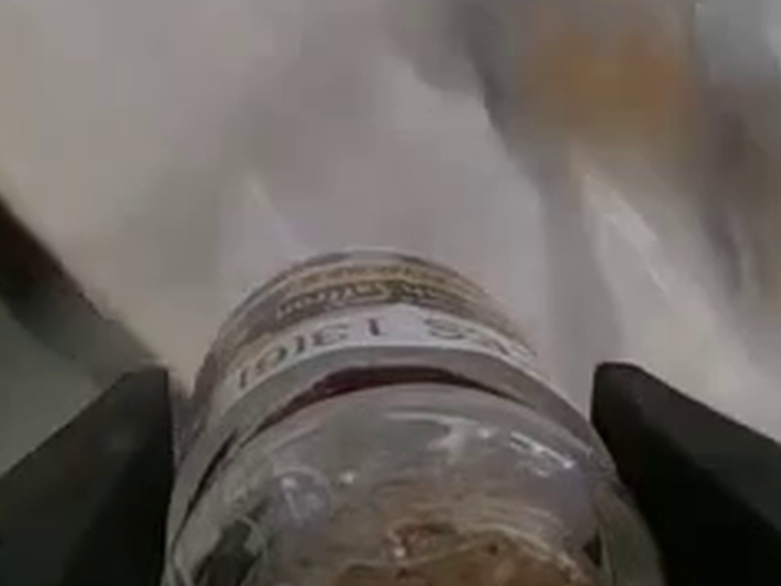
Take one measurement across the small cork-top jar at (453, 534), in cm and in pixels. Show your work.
Real span ≈ 3.8 cm
Edges: (166, 534), (650, 534)
Span in the image = 650 − 166 = 484 px
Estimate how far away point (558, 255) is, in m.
0.27
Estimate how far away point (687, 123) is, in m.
0.25
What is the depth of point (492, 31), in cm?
25.0
